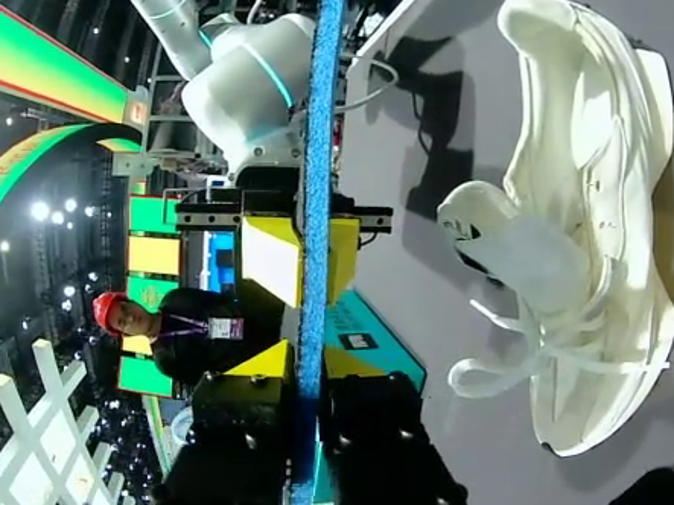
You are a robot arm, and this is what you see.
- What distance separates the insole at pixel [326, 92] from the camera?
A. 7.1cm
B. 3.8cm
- A
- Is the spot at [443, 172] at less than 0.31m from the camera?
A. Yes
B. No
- B
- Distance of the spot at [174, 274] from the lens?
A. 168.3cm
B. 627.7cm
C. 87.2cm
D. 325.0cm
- B
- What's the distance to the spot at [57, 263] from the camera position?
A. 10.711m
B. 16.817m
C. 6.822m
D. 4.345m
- D
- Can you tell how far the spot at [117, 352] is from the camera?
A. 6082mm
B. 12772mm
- A
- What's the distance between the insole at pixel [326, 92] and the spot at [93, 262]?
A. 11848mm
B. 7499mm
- B
